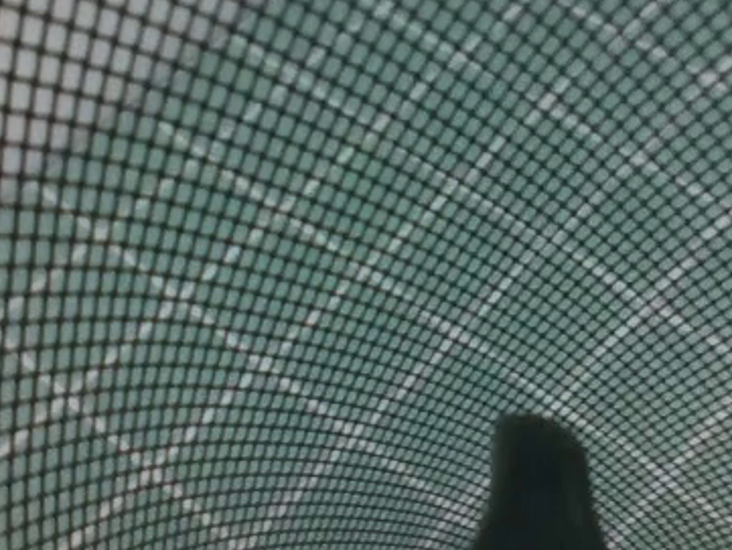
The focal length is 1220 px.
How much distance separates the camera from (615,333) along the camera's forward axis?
394 millimetres

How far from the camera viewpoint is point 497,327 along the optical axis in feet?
1.312

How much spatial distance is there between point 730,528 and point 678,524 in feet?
0.048

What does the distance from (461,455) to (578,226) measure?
3.75 inches

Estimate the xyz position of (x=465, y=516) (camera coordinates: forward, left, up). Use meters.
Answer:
(0.365, -0.030, -0.072)

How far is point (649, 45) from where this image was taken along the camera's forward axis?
46.5cm

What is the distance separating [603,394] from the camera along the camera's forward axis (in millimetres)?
382

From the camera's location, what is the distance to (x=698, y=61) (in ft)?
1.504

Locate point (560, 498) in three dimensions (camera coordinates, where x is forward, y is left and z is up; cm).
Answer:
(9.3, -1.5, -1.7)

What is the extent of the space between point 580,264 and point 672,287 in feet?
0.100

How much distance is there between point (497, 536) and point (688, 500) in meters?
0.289

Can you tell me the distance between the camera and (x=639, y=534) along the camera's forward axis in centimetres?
35.5

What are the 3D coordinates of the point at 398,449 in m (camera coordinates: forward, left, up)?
(0.380, -0.010, -0.054)

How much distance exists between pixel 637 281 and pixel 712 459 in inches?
2.64

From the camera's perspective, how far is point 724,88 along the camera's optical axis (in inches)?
17.69

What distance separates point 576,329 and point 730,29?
5.89 inches

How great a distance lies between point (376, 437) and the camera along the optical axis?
1.258ft

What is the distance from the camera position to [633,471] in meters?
0.366
